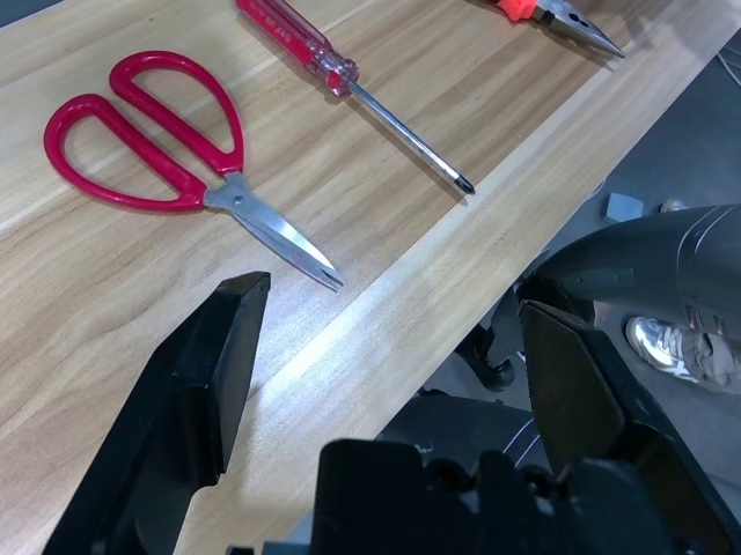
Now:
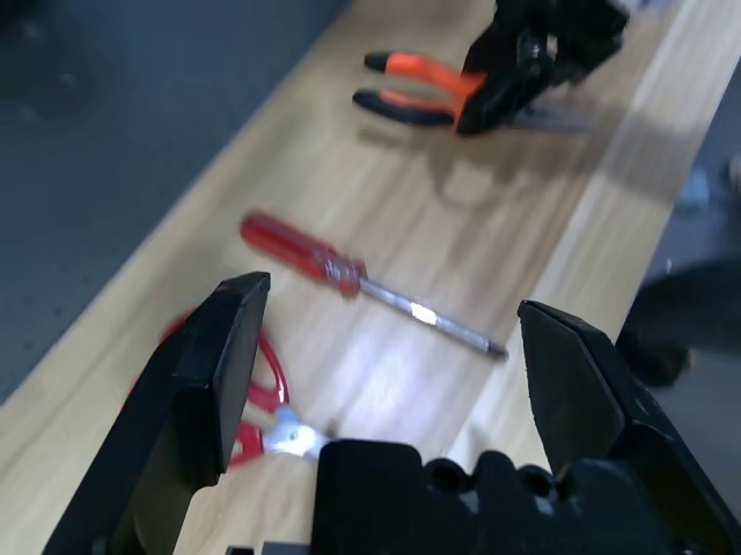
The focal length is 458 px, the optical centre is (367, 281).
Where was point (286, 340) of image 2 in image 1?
[255, 117]
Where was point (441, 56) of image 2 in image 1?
out of view
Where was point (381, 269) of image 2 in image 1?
[371, 86]
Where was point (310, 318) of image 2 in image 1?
[287, 106]
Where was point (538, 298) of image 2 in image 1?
[512, 159]
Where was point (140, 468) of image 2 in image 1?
on the gripper
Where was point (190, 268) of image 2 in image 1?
[168, 19]
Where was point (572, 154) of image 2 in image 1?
[579, 53]
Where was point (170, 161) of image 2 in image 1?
out of view
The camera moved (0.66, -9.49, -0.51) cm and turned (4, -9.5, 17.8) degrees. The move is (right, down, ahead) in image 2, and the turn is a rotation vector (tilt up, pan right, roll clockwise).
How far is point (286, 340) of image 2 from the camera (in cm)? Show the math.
Match in image 1: (255, 117)
Lens distortion: small
Corrected for the turn = (255, 117) rotated by (-4, 9.5, -17.8) degrees = (296, 185)
Shift in y = 185 - 340 = -155 px
Pixels from centre = 185 - 281 = -96 px
Depth = (focal length × move down - pixels from centre × move ahead) / shift = (458 × (-9.49) - (-96) × (-0.51)) / (-155) = (-4346.42 - 48.96) / (-155) = -4395.38 / (-155) = 28.4 cm
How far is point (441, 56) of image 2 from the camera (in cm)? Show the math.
Match in image 1: out of view, so can't triangulate
Estimated depth ≈ 35.2 cm
